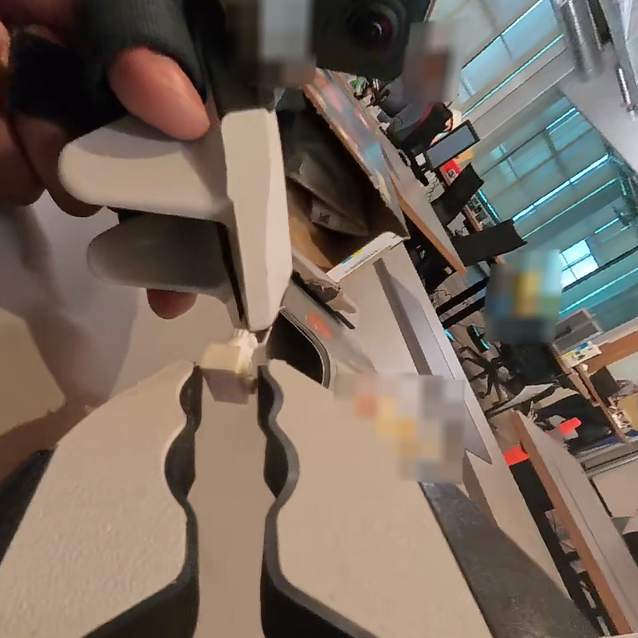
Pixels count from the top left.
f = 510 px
> Camera-to-spot at (x=18, y=563) range (mm)?
62mm.
> distance camera the spot at (x=112, y=420)
In mm, please.
94mm.
> Which one's further back, the spot at (x=475, y=137) or the spot at (x=139, y=234)?
The spot at (x=475, y=137).
> Report the depth value at the spot at (x=297, y=118). In mm, please.
587mm.
